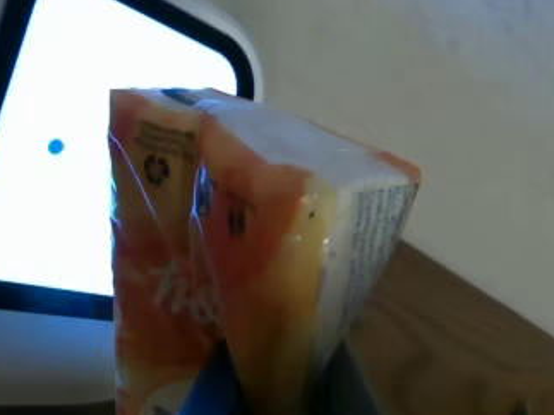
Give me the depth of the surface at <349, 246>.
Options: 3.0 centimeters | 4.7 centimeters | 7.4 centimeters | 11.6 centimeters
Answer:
7.4 centimeters
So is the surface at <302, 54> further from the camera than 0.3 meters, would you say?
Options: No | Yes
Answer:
No
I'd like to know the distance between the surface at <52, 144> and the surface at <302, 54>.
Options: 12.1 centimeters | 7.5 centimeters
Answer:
12.1 centimeters
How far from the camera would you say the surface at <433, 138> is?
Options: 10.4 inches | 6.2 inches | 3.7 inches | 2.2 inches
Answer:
10.4 inches
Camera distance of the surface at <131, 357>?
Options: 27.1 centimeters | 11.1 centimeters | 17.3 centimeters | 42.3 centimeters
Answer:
11.1 centimeters
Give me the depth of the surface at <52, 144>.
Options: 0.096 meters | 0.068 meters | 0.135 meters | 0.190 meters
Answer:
0.135 meters
